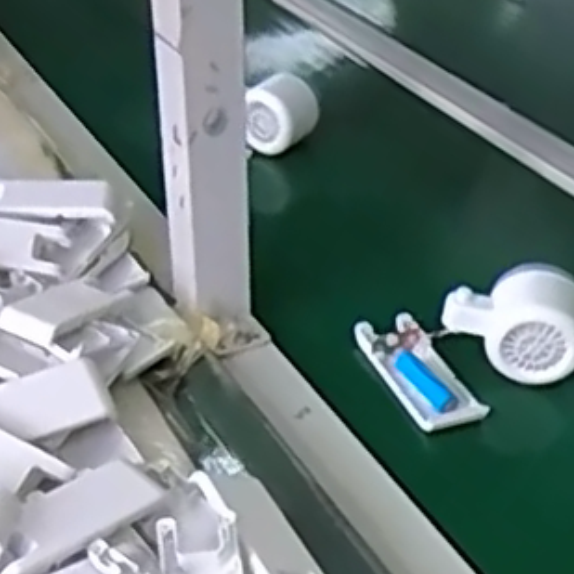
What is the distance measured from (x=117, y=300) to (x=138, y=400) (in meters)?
0.081

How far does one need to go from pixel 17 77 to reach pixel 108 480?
0.617 m

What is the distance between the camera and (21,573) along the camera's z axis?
471 millimetres

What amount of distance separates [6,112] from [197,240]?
340 millimetres

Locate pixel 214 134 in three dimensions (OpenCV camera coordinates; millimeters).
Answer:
(-43, -89, 625)

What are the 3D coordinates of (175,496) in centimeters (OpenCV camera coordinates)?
(-5.8, 10.9, 54.0)

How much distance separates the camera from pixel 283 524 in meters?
0.529

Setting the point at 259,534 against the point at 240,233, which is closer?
the point at 259,534

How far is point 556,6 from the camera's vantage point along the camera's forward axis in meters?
2.240

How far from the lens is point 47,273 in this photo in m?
0.686

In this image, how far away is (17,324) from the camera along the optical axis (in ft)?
2.045

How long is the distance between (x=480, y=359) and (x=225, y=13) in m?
0.260

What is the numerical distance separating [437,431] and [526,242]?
3.764 feet

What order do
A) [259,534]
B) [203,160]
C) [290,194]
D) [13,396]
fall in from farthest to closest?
1. [290,194]
2. [203,160]
3. [13,396]
4. [259,534]

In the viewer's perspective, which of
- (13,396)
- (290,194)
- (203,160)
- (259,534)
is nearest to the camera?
(259,534)

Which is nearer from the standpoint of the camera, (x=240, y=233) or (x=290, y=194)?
(x=240, y=233)

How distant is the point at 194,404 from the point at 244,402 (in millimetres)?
31

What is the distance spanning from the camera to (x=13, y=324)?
2.041 feet

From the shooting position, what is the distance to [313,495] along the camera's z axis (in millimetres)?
560

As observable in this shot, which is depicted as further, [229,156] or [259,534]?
[229,156]

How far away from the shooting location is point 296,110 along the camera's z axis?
2.990 feet

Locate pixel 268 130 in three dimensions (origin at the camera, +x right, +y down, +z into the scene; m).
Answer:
(-0.016, -0.130, 0.891)

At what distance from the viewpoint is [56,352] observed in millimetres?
598
